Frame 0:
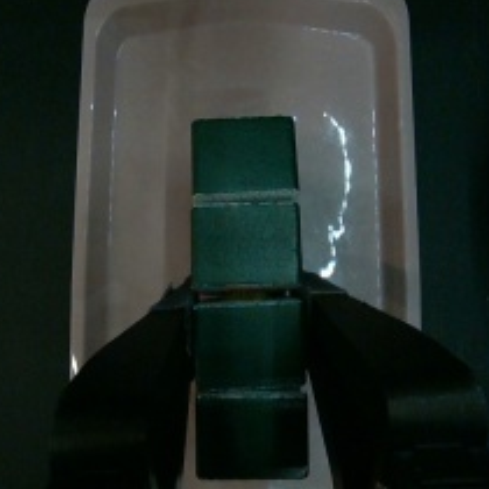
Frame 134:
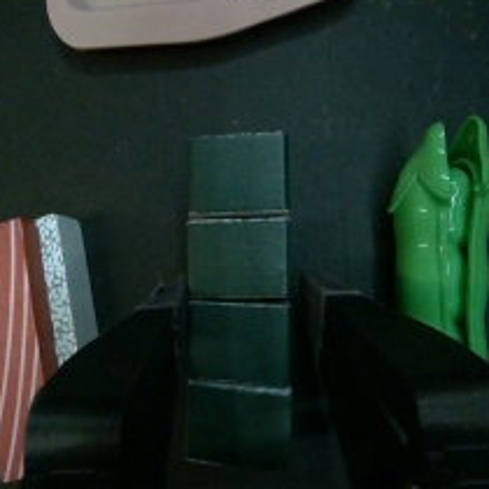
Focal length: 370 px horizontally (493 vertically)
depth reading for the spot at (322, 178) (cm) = 15.8
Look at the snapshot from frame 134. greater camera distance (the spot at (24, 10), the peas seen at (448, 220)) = spot at (24, 10)
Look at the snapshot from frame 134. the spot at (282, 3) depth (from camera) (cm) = 15.5
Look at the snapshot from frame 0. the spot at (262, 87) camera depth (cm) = 17.8
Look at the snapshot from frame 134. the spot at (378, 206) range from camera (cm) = 15.5
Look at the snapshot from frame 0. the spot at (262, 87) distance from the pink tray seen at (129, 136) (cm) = 6.7
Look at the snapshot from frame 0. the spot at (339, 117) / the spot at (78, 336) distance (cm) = 14.2
